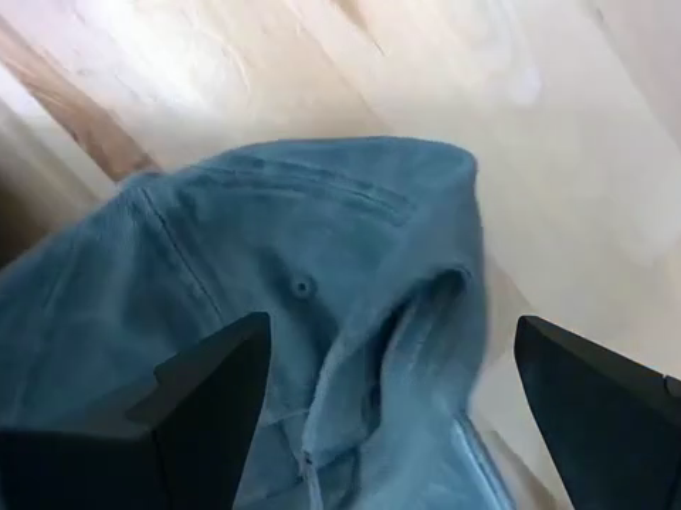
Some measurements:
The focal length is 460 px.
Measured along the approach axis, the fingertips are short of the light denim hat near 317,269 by 6cm.
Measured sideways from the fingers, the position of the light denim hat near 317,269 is 3cm left.
